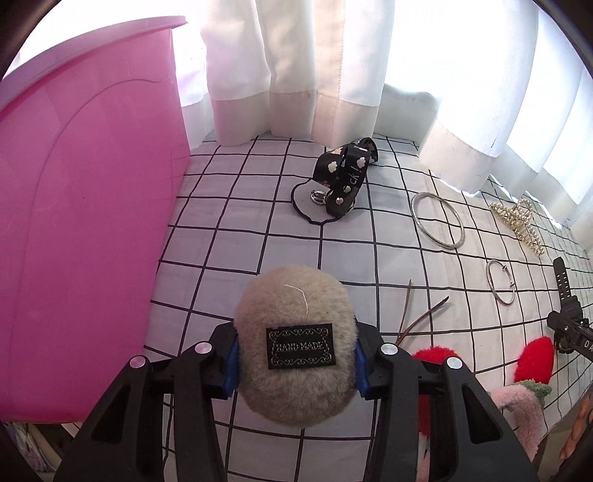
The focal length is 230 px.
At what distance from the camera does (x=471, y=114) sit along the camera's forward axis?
0.158 metres

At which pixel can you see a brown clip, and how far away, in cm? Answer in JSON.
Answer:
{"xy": [424, 314], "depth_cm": 15.7}

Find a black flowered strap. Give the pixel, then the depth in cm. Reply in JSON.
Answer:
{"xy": [343, 174], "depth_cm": 19.5}

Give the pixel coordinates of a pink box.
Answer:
(85, 223)

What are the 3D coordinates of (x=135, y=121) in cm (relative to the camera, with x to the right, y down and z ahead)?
(-11.5, -9.0, 11.3)

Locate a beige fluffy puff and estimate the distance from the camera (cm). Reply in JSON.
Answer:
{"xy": [297, 297], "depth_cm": 9.4}

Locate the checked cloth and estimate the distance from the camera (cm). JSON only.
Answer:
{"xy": [230, 223], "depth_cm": 20.3}

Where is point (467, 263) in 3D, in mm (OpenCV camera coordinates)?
(171, 16, 183)

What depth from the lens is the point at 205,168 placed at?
0.248 metres

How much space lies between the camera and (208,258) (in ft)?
0.602

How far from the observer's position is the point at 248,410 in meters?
0.121

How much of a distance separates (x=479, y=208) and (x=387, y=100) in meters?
0.193

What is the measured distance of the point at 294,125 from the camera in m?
0.267

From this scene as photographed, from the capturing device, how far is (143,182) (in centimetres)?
14.4

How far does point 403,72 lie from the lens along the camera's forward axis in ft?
0.679

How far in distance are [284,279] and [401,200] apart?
180 millimetres

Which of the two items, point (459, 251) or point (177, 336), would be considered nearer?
point (177, 336)

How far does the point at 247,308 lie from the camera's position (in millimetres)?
97

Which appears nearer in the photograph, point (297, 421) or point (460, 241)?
point (297, 421)

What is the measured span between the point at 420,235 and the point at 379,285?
0.074 m

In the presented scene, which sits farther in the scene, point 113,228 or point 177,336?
point 177,336

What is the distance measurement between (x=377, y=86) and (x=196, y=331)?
28.2 centimetres
